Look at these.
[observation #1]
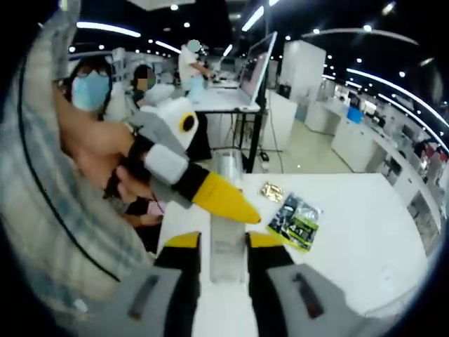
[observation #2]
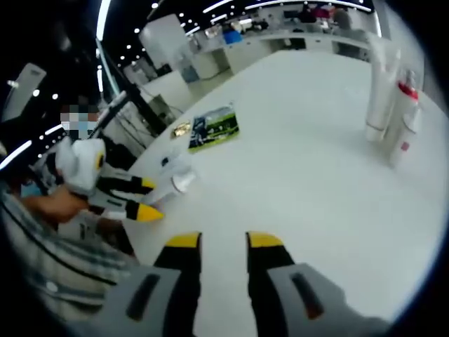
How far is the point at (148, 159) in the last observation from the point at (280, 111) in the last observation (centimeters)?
35.7
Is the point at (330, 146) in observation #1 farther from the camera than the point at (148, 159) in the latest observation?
Yes
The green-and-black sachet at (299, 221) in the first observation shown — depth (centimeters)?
30.8
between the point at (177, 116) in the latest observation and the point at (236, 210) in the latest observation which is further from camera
point at (177, 116) in the latest observation
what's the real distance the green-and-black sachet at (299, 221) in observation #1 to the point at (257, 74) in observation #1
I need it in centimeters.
41.3
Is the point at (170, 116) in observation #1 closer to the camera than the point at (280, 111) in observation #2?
Yes
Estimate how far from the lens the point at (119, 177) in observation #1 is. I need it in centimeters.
13.3
